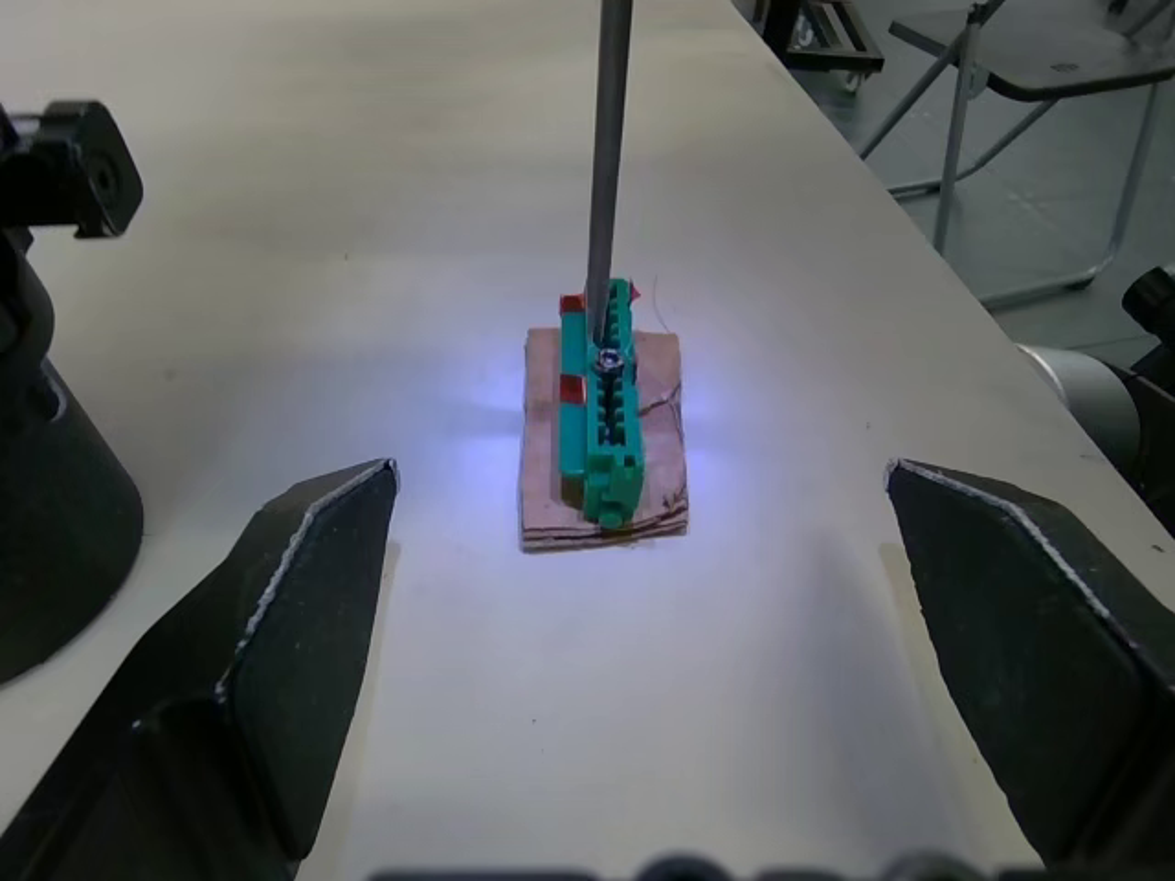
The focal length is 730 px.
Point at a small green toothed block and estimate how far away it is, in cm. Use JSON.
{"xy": [601, 448], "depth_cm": 10.5}
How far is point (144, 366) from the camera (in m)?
0.13
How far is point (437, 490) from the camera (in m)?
0.11
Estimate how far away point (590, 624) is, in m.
0.10
